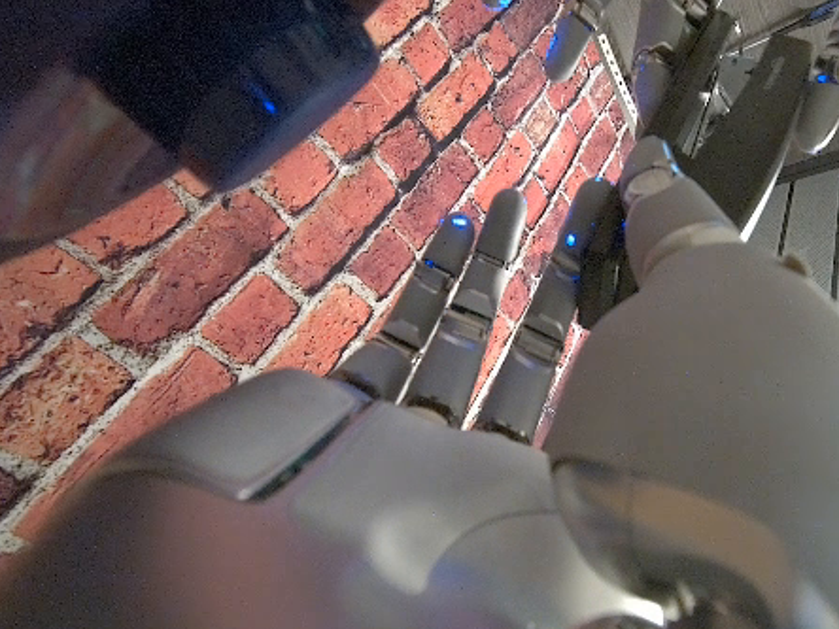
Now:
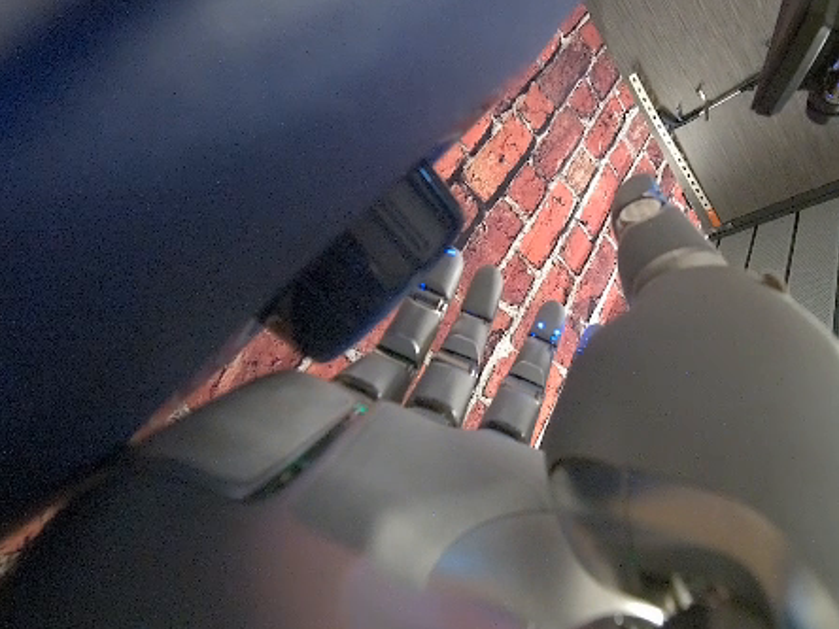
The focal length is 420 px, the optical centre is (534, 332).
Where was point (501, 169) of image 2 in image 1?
[458, 109]
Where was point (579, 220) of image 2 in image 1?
[536, 173]
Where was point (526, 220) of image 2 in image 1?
[481, 166]
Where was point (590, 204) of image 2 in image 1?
[548, 159]
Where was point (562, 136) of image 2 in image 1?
[523, 84]
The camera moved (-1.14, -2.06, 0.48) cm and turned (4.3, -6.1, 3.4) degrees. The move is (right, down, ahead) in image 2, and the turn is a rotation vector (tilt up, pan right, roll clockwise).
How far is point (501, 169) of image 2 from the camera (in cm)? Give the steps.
In image 1: (458, 109)
Lens distortion: small, but non-square pixels can throw off triangulation
Estimated depth ≈ 70.4 cm
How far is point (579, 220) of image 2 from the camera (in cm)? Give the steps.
In image 1: (536, 173)
Lens distortion: small, but non-square pixels can throw off triangulation
Estimated depth ≈ 79.9 cm
